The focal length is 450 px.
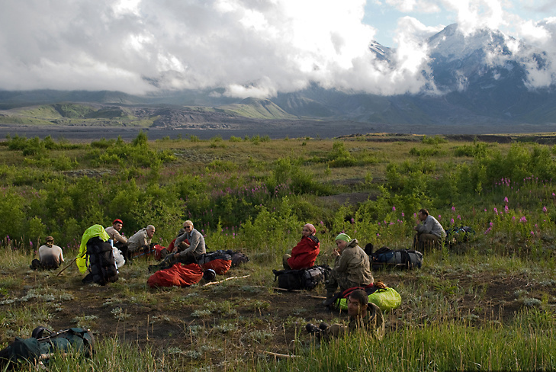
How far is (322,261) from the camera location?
10.3m

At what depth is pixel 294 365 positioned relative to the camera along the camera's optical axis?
489 centimetres

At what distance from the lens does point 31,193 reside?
63.2ft

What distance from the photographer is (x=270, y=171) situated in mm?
25023

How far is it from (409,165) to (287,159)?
6.63 meters

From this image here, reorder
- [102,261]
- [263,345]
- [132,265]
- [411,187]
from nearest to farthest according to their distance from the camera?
1. [263,345]
2. [102,261]
3. [132,265]
4. [411,187]

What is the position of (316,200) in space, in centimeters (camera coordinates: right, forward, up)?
(149, 1756, -55)

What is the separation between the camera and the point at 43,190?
1941 centimetres

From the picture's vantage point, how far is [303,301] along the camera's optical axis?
24.8 ft

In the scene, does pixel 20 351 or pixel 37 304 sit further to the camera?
pixel 37 304

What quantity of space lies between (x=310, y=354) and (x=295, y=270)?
340cm

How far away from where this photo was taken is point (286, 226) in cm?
1258

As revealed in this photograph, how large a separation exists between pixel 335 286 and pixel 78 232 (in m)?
10.4

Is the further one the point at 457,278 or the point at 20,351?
the point at 457,278

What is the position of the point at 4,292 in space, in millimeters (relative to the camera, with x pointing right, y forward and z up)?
(-4876, 8172, -1895)

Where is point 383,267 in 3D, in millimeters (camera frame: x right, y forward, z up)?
(2114, 9024, -1646)

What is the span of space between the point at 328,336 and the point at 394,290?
7.02 ft

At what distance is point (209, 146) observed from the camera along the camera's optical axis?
37444 mm

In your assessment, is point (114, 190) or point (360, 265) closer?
point (360, 265)

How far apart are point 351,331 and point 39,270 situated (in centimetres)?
777

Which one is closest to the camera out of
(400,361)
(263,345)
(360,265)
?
(400,361)

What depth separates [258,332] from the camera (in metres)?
6.04

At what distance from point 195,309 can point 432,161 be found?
20.0 m
